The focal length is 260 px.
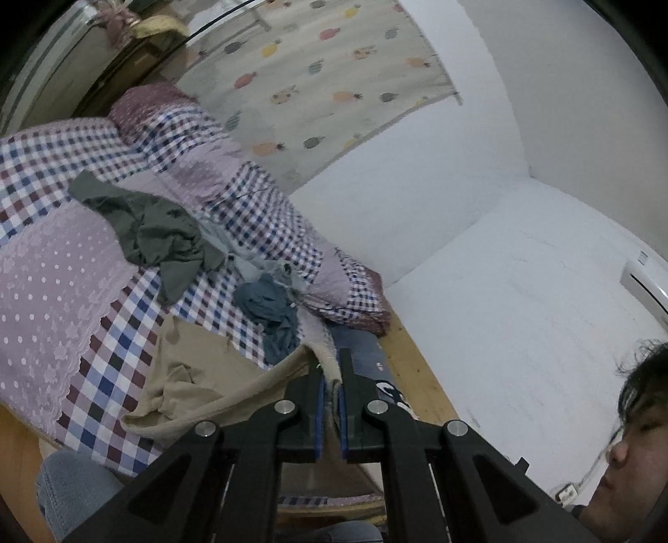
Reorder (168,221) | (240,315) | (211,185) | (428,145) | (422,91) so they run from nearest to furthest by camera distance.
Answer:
(168,221) < (240,315) < (211,185) < (422,91) < (428,145)

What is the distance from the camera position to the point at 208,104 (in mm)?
1038

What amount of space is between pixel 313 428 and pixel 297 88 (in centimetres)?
158.0

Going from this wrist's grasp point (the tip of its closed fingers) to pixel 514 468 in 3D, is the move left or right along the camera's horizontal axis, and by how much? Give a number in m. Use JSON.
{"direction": "right", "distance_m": 0.050}

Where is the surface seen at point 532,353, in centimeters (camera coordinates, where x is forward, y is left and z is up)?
(107.3, -114.7, -35.7)

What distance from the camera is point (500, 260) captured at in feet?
5.12

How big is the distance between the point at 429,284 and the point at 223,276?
1526 mm

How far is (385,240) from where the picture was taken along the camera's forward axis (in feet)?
5.97

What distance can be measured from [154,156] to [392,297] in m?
1.82

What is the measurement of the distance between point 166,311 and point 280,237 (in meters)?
0.73

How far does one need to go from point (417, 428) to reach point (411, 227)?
190.8 cm

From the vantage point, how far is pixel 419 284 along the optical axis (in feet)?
6.24

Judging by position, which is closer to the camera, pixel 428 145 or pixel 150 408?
pixel 150 408

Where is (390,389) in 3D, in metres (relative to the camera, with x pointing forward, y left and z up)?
(1.199, -0.313, -0.504)

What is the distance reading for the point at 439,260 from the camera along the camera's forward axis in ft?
6.31

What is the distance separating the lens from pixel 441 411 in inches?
46.06

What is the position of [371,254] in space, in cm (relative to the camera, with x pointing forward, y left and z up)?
(185.8, -31.3, 25.9)

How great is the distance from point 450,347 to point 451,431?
1.59 m

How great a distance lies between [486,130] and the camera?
4.772ft

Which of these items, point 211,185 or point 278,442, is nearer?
point 278,442

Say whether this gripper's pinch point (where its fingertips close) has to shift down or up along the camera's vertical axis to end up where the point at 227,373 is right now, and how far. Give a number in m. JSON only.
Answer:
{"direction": "down", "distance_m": 0.158}

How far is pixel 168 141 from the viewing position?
714mm

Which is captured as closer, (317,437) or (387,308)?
(317,437)

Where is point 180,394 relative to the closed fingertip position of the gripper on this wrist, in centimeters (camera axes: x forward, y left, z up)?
(25.4, 26.9, -15.7)

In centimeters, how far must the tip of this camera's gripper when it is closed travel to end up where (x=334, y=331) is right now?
142.6

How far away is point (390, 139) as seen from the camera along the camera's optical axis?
1.41 metres

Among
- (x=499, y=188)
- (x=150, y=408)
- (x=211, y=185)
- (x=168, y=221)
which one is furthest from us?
(x=499, y=188)
